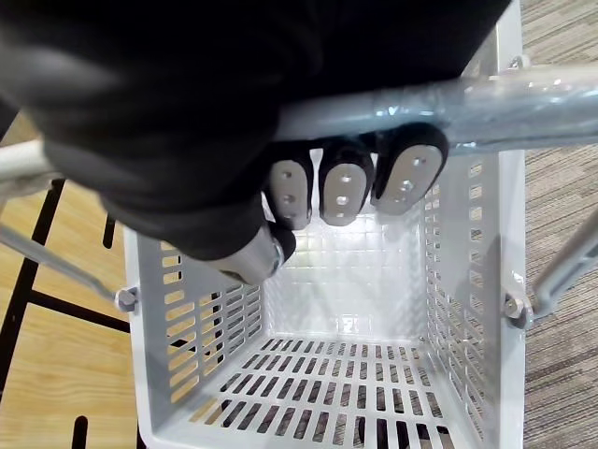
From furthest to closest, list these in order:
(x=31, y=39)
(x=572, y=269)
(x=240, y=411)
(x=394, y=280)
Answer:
(x=394, y=280) → (x=240, y=411) → (x=572, y=269) → (x=31, y=39)

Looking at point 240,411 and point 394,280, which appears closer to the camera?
point 240,411

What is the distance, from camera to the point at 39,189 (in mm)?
87

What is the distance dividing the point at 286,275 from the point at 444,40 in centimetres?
34.9

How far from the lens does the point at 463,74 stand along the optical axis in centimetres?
14.8

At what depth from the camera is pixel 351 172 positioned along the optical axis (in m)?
0.074

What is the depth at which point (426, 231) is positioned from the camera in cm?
33.1

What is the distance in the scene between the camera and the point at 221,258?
82mm

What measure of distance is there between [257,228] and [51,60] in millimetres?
52

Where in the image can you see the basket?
(466,282)

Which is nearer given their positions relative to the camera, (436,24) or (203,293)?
(436,24)

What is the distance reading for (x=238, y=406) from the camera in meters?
0.261

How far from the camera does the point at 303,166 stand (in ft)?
0.247

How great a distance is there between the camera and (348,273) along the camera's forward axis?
0.368m

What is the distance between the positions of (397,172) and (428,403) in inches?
9.50

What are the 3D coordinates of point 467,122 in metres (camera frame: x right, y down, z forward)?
(0.041, -0.026, 0.066)

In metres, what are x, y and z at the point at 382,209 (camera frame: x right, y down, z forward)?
(0.031, -0.009, 0.097)

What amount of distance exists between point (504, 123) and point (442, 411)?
0.788ft
